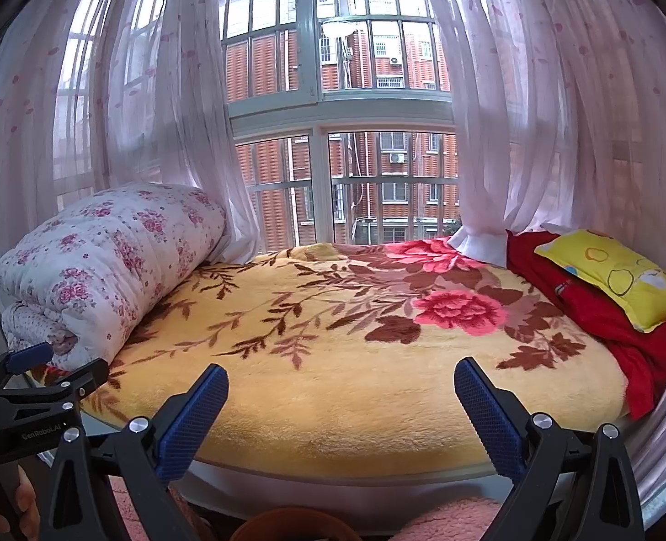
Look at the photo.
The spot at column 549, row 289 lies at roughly 52.3 cm from the camera.
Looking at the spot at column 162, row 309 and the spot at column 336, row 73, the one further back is the spot at column 336, row 73.
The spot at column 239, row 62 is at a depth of 74.1 cm.
